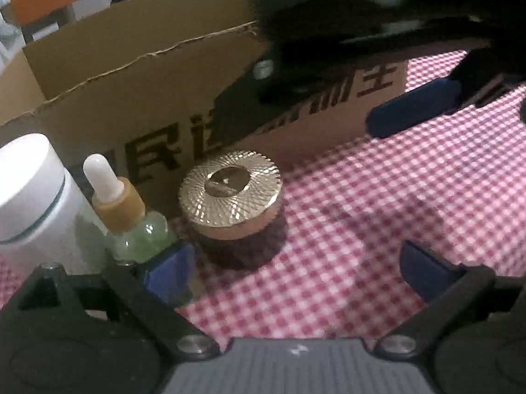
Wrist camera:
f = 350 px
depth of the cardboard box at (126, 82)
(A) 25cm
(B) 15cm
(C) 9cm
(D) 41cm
B
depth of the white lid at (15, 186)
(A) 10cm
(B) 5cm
A
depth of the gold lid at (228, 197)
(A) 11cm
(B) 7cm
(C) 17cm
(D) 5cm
C
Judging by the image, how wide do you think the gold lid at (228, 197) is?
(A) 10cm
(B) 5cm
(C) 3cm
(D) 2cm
B
